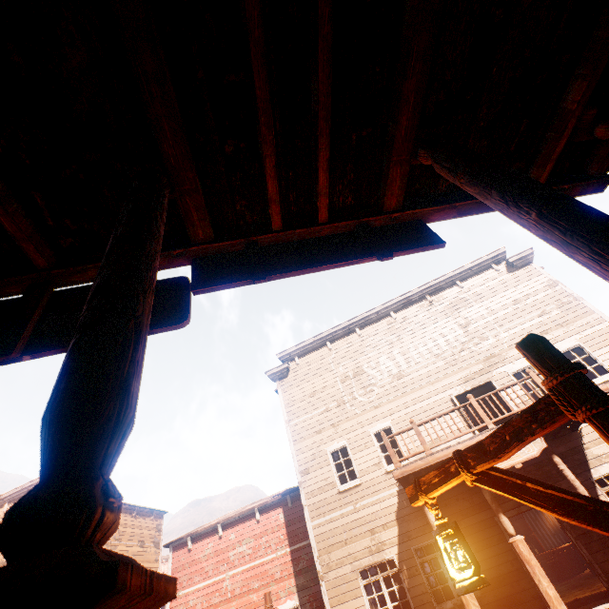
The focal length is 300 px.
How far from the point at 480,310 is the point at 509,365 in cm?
293

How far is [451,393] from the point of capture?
1253 cm

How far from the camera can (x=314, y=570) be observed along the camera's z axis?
42.6ft

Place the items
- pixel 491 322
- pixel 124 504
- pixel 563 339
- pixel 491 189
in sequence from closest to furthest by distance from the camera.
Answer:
pixel 491 189 < pixel 563 339 < pixel 491 322 < pixel 124 504

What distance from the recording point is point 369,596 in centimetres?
985

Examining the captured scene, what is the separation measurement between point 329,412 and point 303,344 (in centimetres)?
397

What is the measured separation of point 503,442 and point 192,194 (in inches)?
106

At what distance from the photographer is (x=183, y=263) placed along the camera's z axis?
7.83ft

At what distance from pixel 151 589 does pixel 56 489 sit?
10.6 inches

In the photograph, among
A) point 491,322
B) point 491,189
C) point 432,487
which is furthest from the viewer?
point 491,322

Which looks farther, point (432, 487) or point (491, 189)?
point (432, 487)

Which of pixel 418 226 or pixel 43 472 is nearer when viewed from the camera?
pixel 43 472

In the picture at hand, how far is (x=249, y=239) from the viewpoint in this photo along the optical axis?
2.39 meters

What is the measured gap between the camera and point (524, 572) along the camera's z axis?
883cm

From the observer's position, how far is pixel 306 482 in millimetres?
12484

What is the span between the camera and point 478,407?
29.7 feet

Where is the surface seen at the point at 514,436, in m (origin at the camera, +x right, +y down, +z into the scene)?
(1.37, 0.86, 1.99)

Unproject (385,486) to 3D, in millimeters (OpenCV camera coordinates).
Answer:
(3039, 6807, 11375)

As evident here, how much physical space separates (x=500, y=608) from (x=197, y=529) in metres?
13.8

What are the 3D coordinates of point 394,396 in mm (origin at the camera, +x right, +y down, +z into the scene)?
(3934, 4017, 13320)

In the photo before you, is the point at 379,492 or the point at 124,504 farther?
the point at 124,504

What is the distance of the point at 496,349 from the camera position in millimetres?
12945

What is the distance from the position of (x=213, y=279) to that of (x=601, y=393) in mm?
2462
